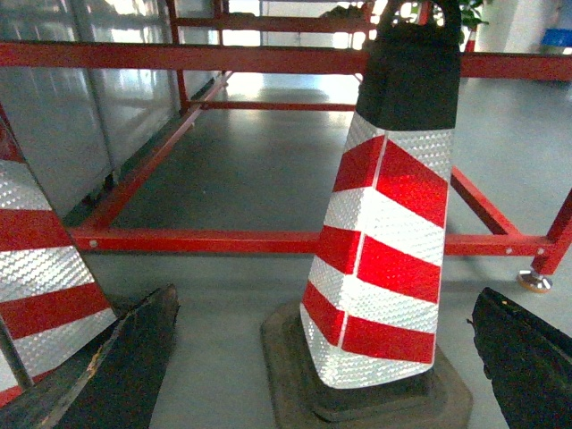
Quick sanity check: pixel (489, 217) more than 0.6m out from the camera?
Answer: Yes
